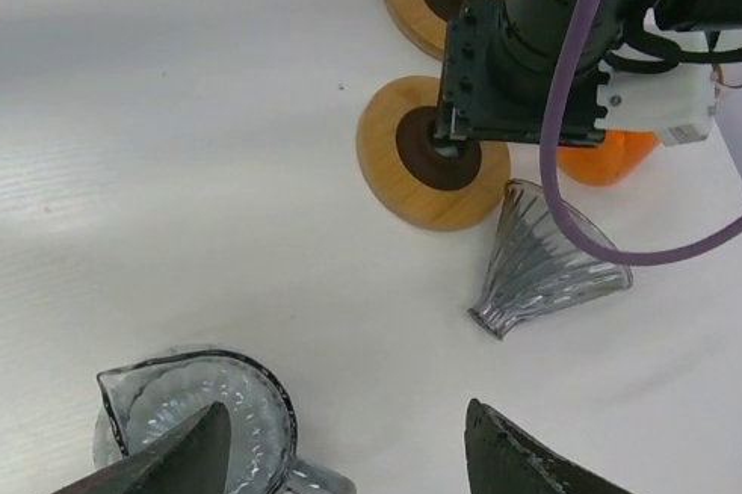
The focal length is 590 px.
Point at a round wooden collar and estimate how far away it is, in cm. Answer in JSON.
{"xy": [439, 192], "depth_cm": 42.3}
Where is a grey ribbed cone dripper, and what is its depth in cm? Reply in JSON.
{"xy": [538, 275], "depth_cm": 42.5}
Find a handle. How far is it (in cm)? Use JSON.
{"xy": [318, 484], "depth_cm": 27.5}
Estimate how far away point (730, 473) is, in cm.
47.1
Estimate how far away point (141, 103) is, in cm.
37.8
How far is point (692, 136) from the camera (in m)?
0.34
